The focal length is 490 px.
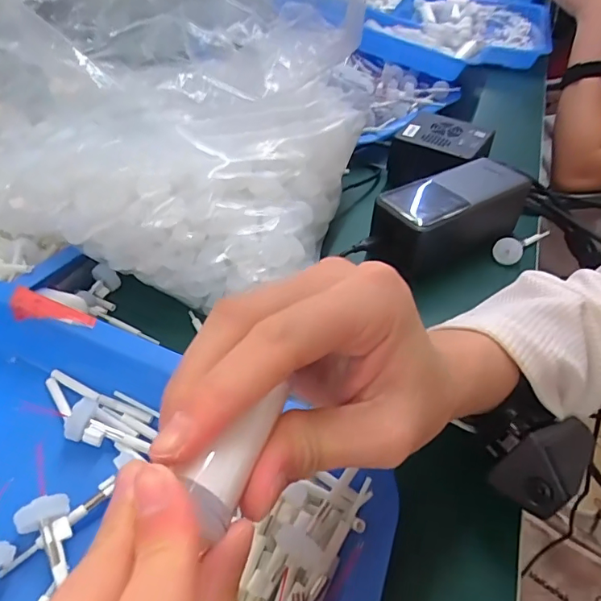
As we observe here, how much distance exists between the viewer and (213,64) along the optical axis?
1.458 feet

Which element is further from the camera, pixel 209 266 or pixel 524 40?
pixel 524 40

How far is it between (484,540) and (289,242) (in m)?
0.199

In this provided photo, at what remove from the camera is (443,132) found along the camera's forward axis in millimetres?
456

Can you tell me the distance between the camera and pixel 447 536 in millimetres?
226

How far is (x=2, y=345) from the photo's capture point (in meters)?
0.263

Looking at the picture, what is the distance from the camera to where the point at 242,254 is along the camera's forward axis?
31.1 cm

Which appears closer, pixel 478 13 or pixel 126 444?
pixel 126 444

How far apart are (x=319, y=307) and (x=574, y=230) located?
1.312 feet

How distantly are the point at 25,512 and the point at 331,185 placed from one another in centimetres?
28.6

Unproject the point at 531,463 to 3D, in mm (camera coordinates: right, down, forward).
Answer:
(101, 71, 214)

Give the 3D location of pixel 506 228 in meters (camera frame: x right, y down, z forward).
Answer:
(0.176, -0.062, 0.418)

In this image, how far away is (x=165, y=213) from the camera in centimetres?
30.9

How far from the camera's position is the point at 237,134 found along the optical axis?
0.349m

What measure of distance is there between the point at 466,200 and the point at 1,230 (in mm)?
338

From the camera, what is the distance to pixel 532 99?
2.325 feet

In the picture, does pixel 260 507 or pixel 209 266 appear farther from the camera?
pixel 209 266

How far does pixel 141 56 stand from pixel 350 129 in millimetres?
202

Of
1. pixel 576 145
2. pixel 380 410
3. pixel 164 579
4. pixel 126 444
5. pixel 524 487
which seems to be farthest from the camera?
pixel 576 145

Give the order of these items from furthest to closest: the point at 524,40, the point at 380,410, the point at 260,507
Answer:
the point at 524,40, the point at 380,410, the point at 260,507

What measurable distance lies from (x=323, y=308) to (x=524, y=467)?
137 mm

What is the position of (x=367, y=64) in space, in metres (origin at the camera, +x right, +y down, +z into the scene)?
(0.083, -0.291, 0.605)

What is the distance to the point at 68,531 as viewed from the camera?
0.208 m
